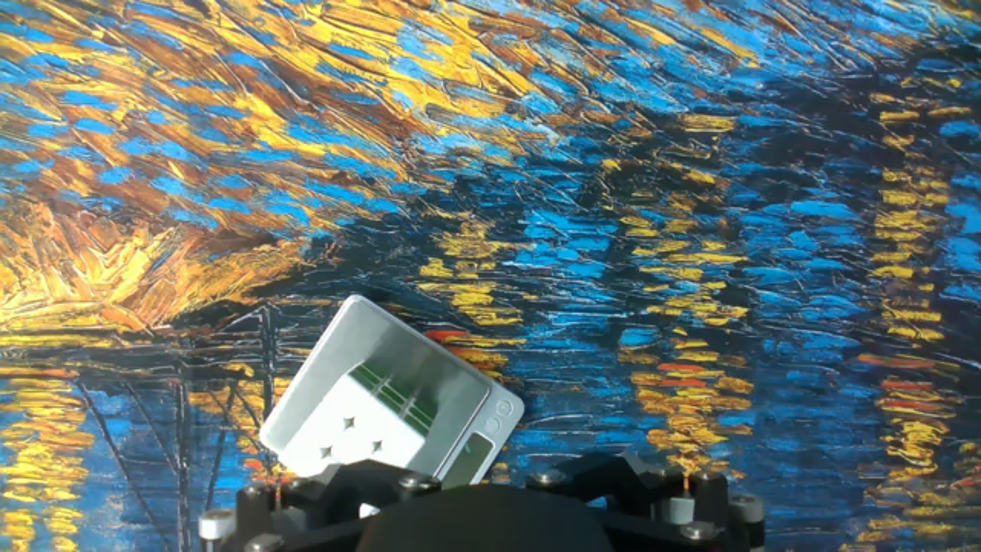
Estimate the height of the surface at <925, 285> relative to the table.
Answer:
~0.0 inches.
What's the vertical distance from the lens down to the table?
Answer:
~16.7 inches.
